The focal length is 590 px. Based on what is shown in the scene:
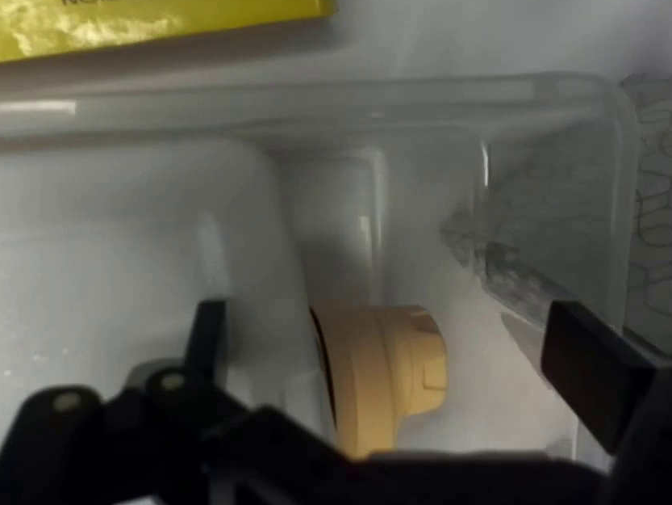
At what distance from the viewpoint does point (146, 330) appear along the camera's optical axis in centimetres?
15.2

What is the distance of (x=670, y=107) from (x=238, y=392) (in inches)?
8.35

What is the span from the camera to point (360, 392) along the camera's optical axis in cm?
21.1

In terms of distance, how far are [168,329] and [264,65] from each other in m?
0.127

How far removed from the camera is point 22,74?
210 millimetres

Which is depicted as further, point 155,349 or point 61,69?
point 61,69

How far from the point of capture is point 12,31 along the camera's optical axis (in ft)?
0.529

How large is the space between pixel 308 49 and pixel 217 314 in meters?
0.138

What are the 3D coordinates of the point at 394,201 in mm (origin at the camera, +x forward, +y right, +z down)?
(265, 25, -22)

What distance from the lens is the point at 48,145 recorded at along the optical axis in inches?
5.27

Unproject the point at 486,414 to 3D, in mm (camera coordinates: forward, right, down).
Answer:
(309, 75, 82)

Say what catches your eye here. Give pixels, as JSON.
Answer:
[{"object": "clear plastic container", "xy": [622, 172]}]

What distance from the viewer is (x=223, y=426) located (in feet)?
0.308

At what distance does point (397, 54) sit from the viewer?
250 mm

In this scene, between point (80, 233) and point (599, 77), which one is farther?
point (599, 77)

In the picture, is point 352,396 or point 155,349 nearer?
point 155,349

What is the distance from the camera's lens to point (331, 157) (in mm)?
253

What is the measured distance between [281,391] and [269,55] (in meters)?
0.138
